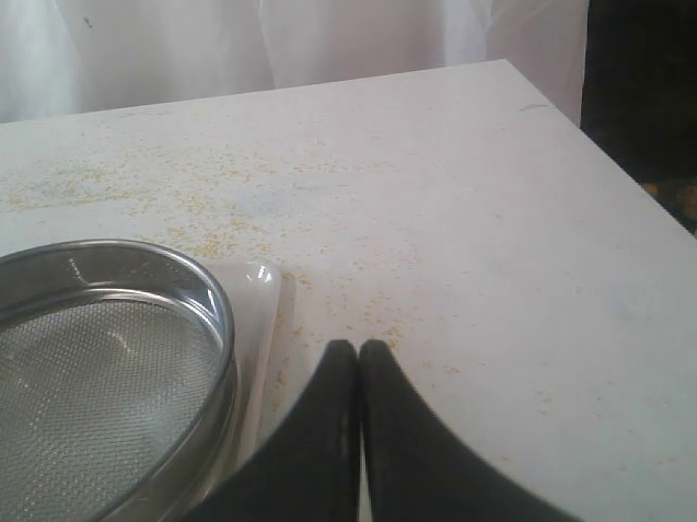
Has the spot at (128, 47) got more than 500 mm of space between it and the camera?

Yes

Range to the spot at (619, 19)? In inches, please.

66.4 in

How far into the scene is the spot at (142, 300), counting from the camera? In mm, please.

365 mm

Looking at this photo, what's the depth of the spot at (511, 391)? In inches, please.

11.8 in

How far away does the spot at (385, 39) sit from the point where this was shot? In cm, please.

72.2 cm

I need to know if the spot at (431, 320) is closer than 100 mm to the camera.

No

